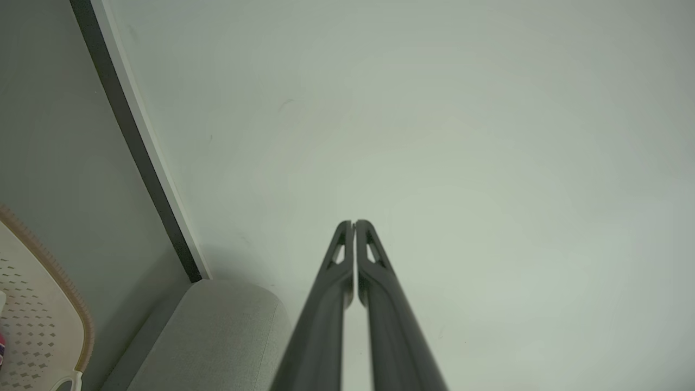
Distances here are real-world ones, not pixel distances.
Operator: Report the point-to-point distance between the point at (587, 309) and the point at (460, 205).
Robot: I'd say 53.4 cm.
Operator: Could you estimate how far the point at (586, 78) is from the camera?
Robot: Roughly 43.3 cm from the viewpoint.
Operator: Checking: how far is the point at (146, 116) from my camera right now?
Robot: Its depth is about 53.7 cm.
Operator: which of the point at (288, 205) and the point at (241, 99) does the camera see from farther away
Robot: The point at (288, 205) sits farther back.
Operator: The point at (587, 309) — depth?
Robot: Somewhere near 72.1 cm.
